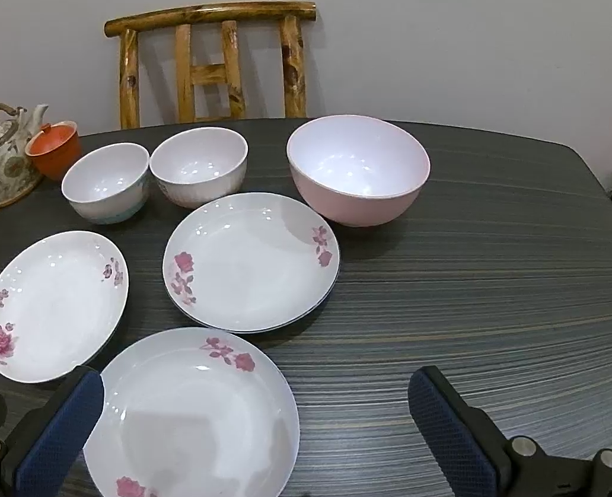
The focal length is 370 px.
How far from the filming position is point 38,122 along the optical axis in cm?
44.5

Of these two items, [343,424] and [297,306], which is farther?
[297,306]

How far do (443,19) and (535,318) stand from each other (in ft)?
1.775

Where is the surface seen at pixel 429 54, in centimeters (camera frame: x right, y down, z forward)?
(25.0, -37.2, 60.9)

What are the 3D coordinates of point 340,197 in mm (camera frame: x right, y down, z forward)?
(31, -45, 324)

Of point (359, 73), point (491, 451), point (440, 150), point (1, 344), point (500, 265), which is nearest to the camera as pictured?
point (491, 451)

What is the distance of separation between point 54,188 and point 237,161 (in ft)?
0.967

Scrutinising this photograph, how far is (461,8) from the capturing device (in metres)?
0.528

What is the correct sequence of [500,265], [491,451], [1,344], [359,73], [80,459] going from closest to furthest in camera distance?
[491,451]
[80,459]
[1,344]
[500,265]
[359,73]

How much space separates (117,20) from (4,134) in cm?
32.6

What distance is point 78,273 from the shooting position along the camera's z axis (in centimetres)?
33.8

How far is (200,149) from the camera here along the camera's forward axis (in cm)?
42.7

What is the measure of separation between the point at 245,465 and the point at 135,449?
0.289ft

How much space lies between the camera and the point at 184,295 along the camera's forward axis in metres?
0.317

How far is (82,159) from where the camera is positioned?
0.386 m

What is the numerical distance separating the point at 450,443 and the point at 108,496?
0.786 ft

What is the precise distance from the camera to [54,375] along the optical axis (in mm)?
254

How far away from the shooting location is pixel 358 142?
0.412 meters

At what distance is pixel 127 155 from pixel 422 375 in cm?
42.8

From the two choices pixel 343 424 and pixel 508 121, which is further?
pixel 508 121

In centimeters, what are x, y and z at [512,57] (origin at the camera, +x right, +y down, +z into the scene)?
(43.2, -38.4, 58.2)

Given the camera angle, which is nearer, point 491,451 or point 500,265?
point 491,451

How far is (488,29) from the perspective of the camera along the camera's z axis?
54.9 centimetres
